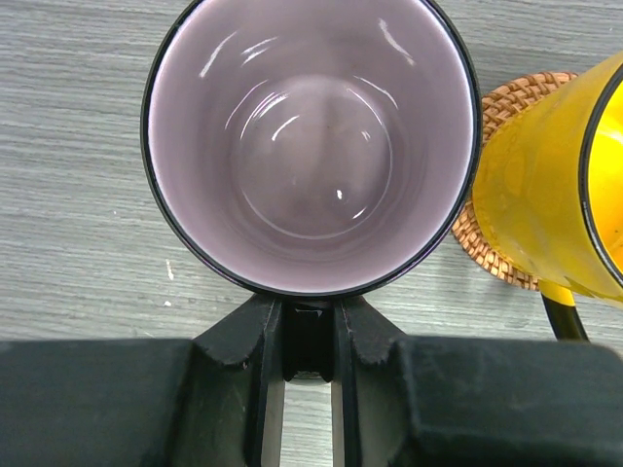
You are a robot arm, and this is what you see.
Operator: So how far is the point at (92,41) from the point at (533,55) in m?
Robot: 0.220 m
Operator: How far away from the viewer does the point at (61,303) sit in m?
Robot: 0.196 m
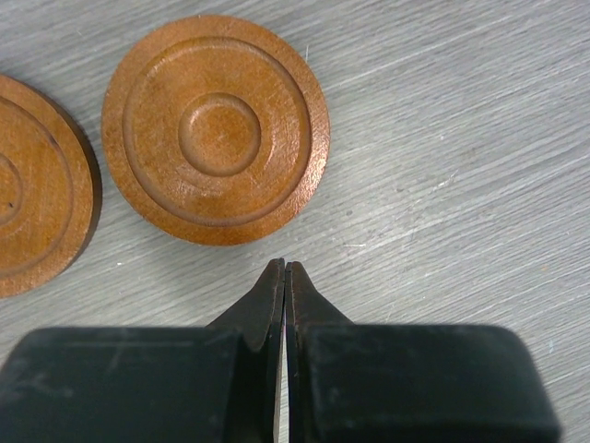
Operator: So how far is the point at (504,224) from the point at (253,293) in m?
Robot: 0.175 m
Operator: How far away from the viewer does the point at (164,398) sit in m?
Robot: 0.030 m
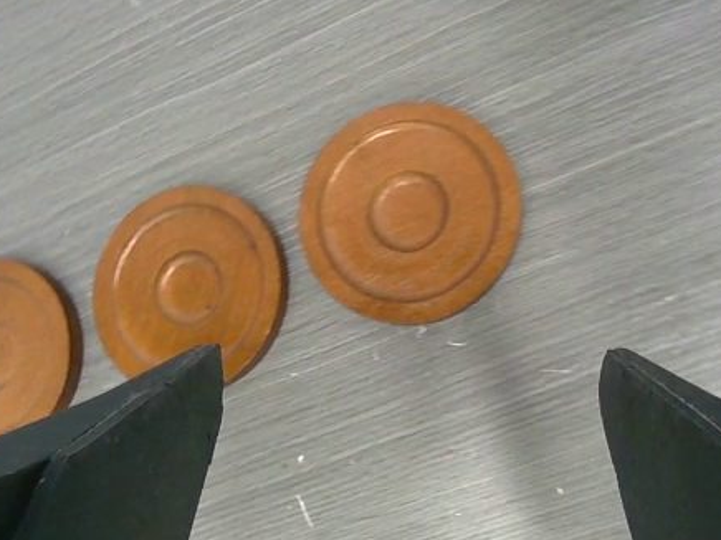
Operator: So how far is the point at (334,416) from the point at (139,250) in m?
Robot: 0.138 m
Operator: How far away from the viewer does the point at (225,294) sit in m?
Robot: 0.337 m
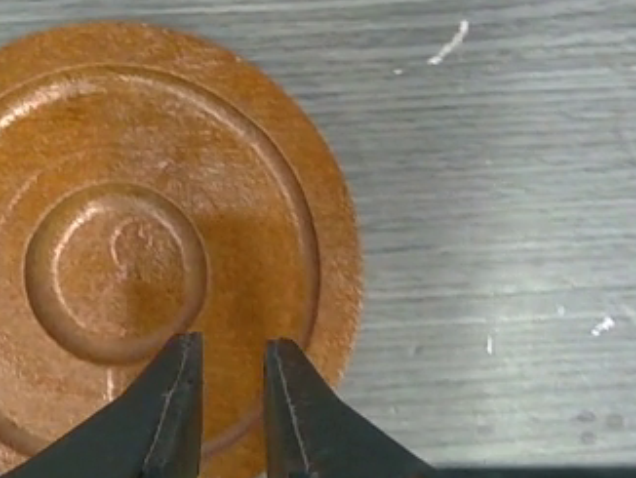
Operator: So how far is the point at (447,338) from the point at (143,299) in m?
Robot: 0.069 m
Operator: How far away from the viewer does the point at (143,299) sit in m?
Robot: 0.166 m
